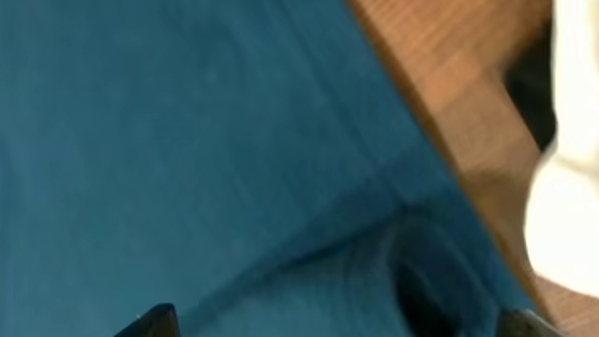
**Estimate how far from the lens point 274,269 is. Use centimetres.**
19.9

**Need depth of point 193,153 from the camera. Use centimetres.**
20.5

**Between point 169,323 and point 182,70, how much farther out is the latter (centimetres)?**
10.7

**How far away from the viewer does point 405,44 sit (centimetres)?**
15.3

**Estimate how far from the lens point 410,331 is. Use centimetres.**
17.6

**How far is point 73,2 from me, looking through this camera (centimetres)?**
21.8

